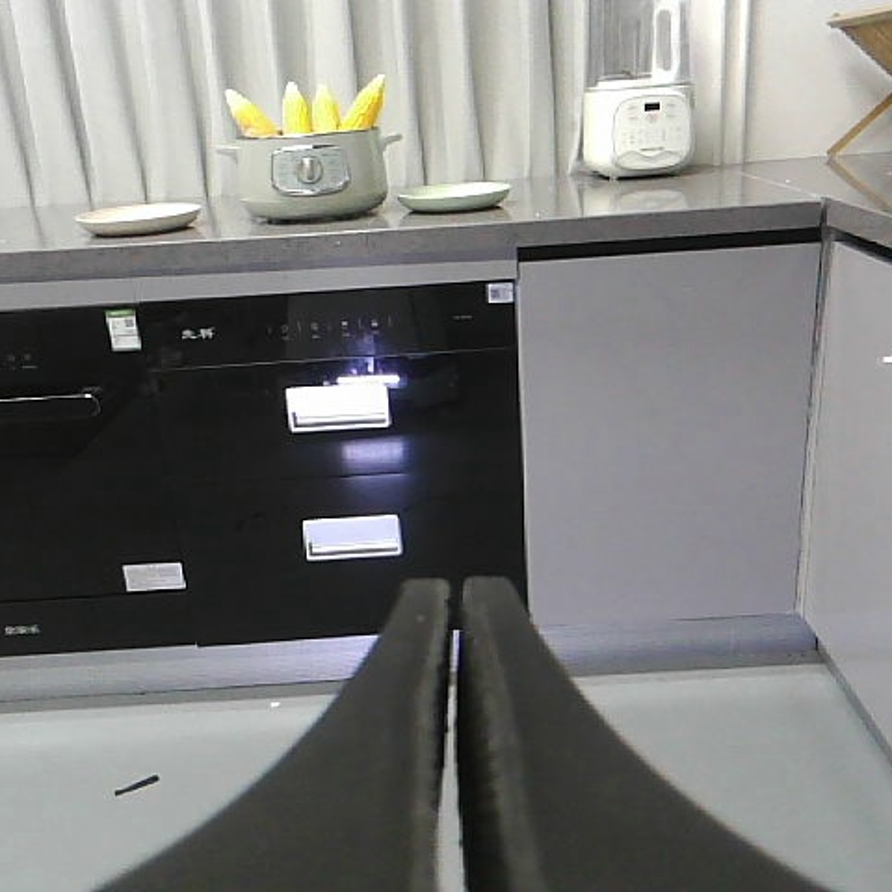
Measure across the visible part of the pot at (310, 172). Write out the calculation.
Physical size: about 12.6 cm
Edge pixels: (307, 135), (314, 218)
Size in pixels = sqrt((314 - 307)^2 + (218 - 135)^2) = 83 px
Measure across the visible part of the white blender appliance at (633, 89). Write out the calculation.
Physical size: about 19.8 cm
Edge pixels: (586, 89), (692, 89)
Size in pixels = 692 - 586 = 106 px
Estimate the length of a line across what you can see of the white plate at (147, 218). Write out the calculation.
Physical size: about 18.1 cm
Edge pixels: (79, 224), (197, 214)
Size in pixels = sqrt((197 - 79)^2 + (224 - 214)^2) = 118 px
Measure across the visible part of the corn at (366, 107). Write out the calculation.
Physical size: about 9.2 cm
Edge pixels: (354, 128), (384, 78)
Size in pixels = sqrt((384 - 354)^2 + (128 - 78)^2) = 58 px
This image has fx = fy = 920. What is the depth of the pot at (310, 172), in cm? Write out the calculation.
Distance = focal length * physical size / size in pixels = 920 * 12.6 / 83 = 139.7 cm
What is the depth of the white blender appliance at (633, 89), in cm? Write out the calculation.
Distance = focal length * physical size / size in pixels = 920 * 19.8 / 106 = 171.8 cm
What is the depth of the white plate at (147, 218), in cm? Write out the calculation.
Distance = focal length * physical size / size in pixels = 920 * 18.1 / 118 = 141.1 cm
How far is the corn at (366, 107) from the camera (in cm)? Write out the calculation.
Distance = focal length * physical size / size in pixels = 920 * 9.2 / 58 = 145.9 cm
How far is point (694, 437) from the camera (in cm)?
151.1
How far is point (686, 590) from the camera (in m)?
1.615
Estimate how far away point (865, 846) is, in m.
1.238
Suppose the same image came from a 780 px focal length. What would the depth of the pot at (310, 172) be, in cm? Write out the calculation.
Distance = focal length * physical size / size in pixels = 780 * 12.6 / 83 = 118.4 cm
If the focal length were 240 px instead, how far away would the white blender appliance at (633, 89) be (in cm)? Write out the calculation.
Distance = focal length * physical size / size in pixels = 240 * 19.8 / 106 = 44.8 cm
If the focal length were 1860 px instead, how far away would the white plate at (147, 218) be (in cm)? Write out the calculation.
Distance = focal length * physical size / size in pixels = 1860 * 18.1 / 118 = 285.3 cm
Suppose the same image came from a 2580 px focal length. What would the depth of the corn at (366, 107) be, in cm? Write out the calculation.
Distance = focal length * physical size / size in pixels = 2580 * 9.2 / 58 = 409.2 cm
